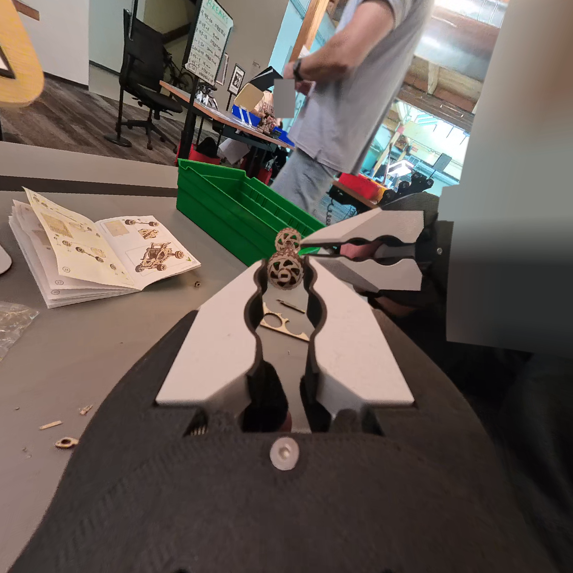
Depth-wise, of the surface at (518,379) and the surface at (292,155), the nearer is the surface at (518,379).
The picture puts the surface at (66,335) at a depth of 9.2 in.
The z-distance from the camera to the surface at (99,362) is 9.0 in.
